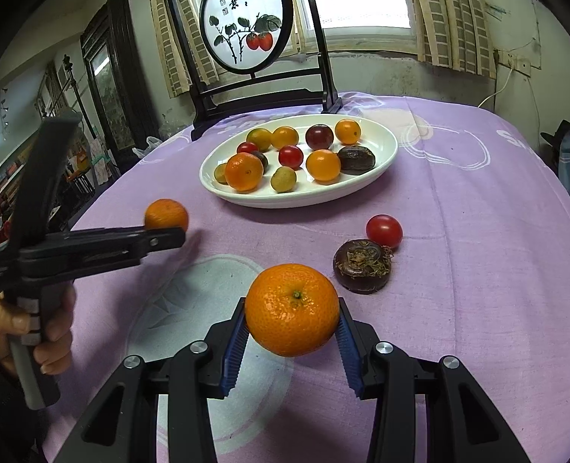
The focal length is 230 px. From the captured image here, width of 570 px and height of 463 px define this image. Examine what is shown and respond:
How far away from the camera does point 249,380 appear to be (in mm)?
124

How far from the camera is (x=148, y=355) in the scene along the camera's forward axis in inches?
5.71

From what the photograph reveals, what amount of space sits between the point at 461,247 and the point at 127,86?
1749mm

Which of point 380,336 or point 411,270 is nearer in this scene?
point 380,336

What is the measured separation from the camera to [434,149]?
0.262 metres

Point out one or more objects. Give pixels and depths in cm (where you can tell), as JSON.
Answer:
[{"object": "painted round screen", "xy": [247, 28]}, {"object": "purple tablecloth", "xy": [461, 222], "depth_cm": 17.2}]

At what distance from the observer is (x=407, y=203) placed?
0.687ft

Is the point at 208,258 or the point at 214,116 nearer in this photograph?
the point at 208,258

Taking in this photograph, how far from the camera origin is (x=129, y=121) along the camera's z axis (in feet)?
3.884

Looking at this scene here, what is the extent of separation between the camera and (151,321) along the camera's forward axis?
170 millimetres

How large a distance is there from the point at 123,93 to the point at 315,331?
1713mm

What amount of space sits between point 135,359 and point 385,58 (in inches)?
45.17

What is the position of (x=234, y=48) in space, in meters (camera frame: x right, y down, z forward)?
(-0.120, -0.430, 0.409)

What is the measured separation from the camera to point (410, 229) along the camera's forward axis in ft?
0.606

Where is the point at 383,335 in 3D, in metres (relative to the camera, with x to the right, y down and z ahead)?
(0.063, 0.066, 0.128)

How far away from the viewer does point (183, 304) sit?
0.584 feet

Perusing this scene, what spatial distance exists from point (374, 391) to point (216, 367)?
2.08 inches
